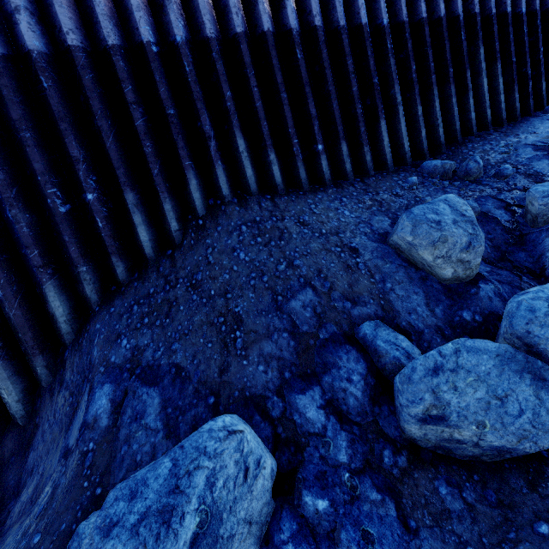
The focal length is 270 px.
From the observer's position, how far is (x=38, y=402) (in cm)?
423

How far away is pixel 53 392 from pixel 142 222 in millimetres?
2903

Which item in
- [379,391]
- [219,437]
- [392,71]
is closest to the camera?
[219,437]

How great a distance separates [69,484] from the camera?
115 inches

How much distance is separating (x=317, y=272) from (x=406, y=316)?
48.5 inches

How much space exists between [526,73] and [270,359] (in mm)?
9200

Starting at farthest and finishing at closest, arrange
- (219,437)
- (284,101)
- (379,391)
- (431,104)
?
(431,104), (284,101), (379,391), (219,437)

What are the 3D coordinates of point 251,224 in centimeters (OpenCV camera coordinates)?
(-37, -82, 451)

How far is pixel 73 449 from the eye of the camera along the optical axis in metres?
3.20

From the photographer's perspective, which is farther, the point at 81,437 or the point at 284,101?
the point at 284,101

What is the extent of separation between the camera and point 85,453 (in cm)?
306

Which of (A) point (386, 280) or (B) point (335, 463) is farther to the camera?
(A) point (386, 280)

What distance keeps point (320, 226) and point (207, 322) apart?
2.28m

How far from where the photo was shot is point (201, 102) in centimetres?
449

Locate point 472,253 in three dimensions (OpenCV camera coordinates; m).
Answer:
(2.19, -0.23, 3.04)

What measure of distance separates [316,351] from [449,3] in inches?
312

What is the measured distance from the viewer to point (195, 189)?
4.60 meters

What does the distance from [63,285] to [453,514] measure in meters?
5.39

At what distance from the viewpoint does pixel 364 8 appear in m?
5.19

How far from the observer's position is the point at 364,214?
4.60m

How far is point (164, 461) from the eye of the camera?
2.17 m

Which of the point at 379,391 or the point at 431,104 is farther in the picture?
the point at 431,104

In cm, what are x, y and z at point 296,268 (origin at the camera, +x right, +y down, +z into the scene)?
(31, -8, 390)
